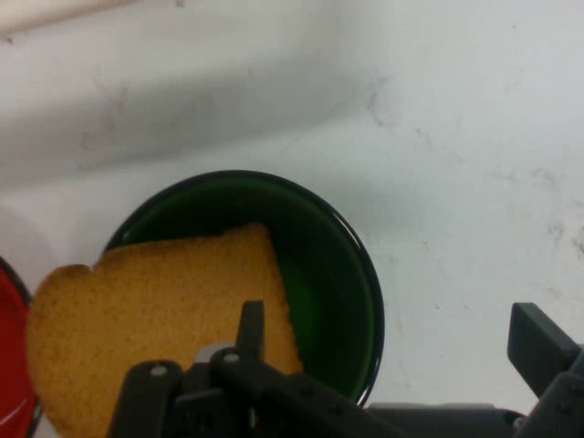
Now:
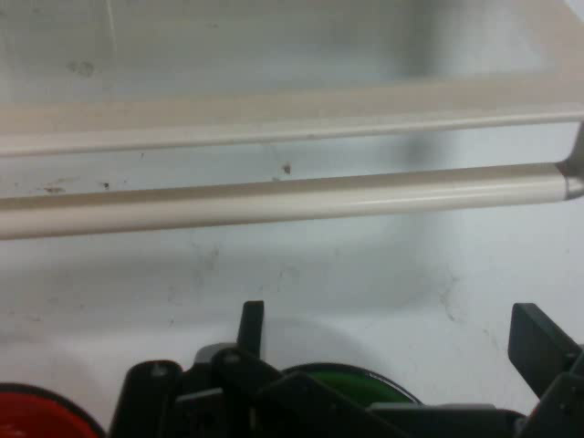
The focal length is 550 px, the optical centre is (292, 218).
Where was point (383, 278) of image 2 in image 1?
[298, 100]
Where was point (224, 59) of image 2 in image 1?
out of view
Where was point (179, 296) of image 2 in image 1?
[88, 147]
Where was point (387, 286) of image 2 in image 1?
[303, 108]
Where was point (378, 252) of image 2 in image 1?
[291, 73]
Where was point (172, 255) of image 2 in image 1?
[76, 106]
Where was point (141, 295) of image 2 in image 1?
[51, 150]
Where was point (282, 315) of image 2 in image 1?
[194, 153]
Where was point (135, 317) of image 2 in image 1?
[48, 173]
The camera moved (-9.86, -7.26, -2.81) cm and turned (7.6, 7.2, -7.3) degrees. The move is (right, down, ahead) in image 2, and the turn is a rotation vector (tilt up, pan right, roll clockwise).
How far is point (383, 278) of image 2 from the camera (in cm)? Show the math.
Match in image 1: (298, 100)
Lens distortion: small
Corrected for the turn = (298, 100) rotated by (-7.6, -7.2, 7.3) degrees = (239, 171)
Disparity in x = 239 - 383 = -144 px
Pixels from centre = 239 - 292 = -53 px
Depth = (focal length * move right - pixels from centre * move ahead) / disparity = (550 * (-9.86) - (-53) * (-2.81)) / (-144) = (-5423 - 148.93) / (-144) = -5571.93 / (-144) = 38.7 cm
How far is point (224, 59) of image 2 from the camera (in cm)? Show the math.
Match in image 1: out of view, so can't triangulate
Depth by eye ~ 43.1 cm
